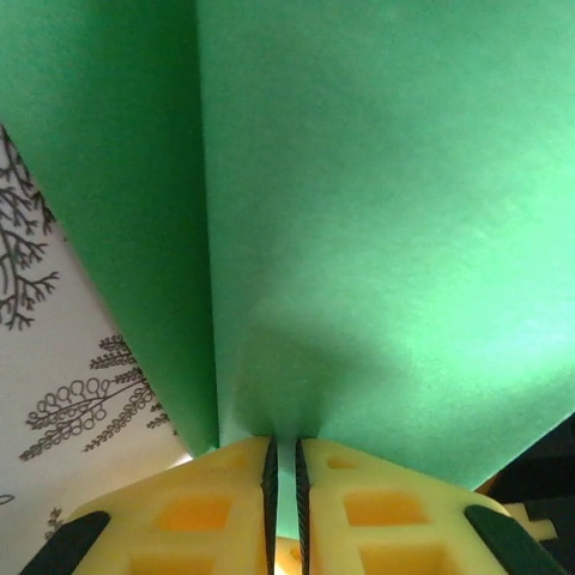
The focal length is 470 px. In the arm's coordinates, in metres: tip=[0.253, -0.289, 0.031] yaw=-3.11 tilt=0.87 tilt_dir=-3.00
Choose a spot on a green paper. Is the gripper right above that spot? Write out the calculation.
Green paper: pixel (91, 83)
Spot straight below the gripper: (283, 457)
Error right in the image ≈ -0.023 m
Error up in the image ≈ 0.070 m
Image right, in the arm's axes = (cos(yaw), sin(yaw)) = (cos(-3.11), sin(-3.11)) = (-1.000, -0.032)
Image up, in the arm's axes = (-sin(yaw), cos(yaw)) = (0.032, -1.000)
Move = error right × image right + error up × image up = -0.023 × (-1.000, -0.032) + 0.070 × (0.032, -1.000) = (0.025, -0.069) m
Goal = tip + move = (0.253, -0.289) + (0.025, -0.069) = (0.278, -0.358) m
Length of the move = √(0.025² + (-0.069)²) = 0.073 m
Lined up (within 0.02 m)? 0.073 ≥ 0.02, so no
